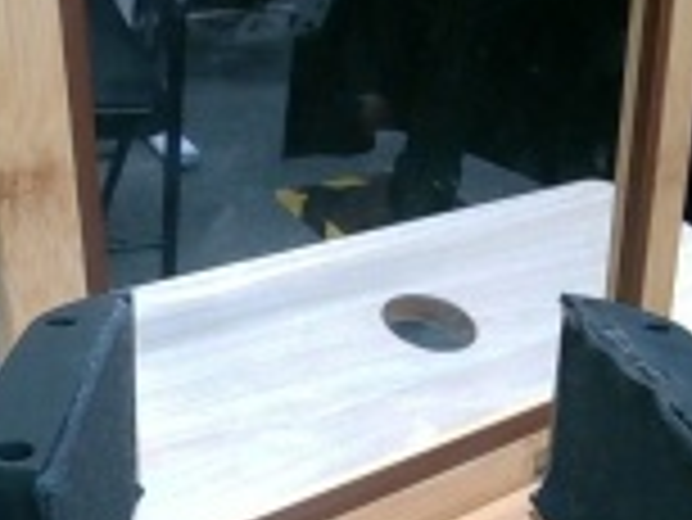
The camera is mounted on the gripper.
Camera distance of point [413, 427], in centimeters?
28.5 cm

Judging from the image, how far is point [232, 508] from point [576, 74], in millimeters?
159 mm

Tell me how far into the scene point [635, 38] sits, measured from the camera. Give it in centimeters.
30.5 cm

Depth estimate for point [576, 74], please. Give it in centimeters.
29.6 cm

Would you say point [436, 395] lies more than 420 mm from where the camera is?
No

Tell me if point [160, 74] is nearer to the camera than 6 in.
No

